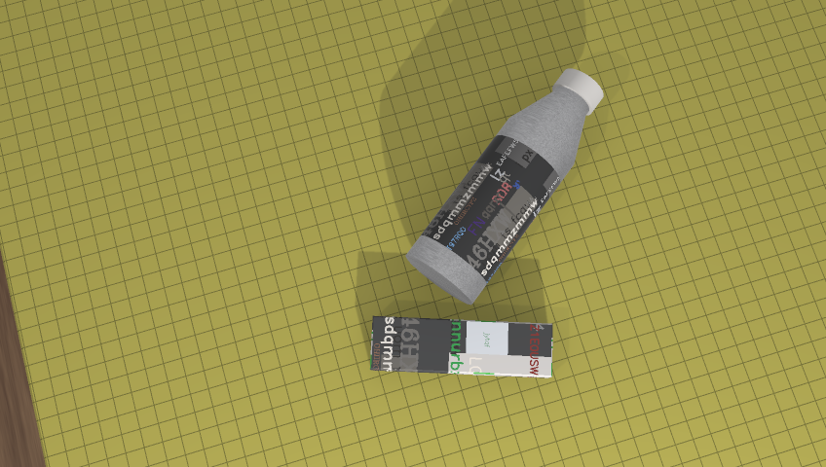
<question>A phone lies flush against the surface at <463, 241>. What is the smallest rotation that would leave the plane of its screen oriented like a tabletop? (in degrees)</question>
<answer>1</answer>
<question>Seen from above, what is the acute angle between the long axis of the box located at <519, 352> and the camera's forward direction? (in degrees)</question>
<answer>88</answer>
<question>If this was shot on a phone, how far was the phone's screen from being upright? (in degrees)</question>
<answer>78</answer>
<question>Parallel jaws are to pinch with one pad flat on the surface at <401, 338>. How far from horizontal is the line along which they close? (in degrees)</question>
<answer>90</answer>
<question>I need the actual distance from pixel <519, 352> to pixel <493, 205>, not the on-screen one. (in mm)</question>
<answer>91</answer>
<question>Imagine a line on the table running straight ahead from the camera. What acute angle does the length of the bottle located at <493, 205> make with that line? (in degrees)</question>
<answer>36</answer>
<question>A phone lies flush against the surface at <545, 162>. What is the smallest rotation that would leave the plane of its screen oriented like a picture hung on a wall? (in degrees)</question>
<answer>63</answer>
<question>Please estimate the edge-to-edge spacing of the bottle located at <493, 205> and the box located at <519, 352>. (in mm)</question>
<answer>9</answer>
